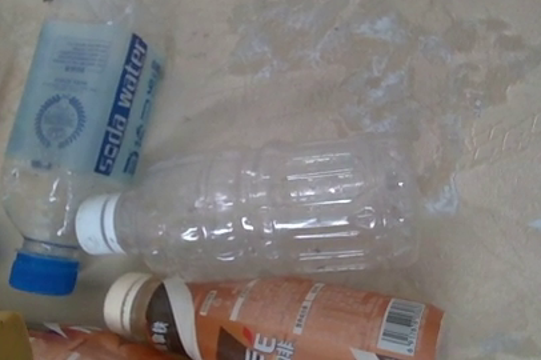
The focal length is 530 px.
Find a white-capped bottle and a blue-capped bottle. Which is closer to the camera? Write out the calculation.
White-capped bottle: pixel (280, 208), depth ~ 22.1 cm
Blue-capped bottle: pixel (96, 71), depth ~ 26.8 cm
Compare the depths: 22.1 < 26.8
Answer: white-capped bottle
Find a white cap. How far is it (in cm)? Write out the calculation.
Location: (96, 212)
Endpoints: (96, 197), (101, 254)
Apparent size = sqrt((101 - 96)**2 + (254 - 197)**2) = 57 px
True size ~ 2.8 cm
Distance = focal length * true size / apparent size = 530 * 2.8 / 57 = 26.0 cm
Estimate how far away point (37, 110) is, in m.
0.268
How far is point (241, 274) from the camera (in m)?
0.238
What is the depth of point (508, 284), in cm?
24.9
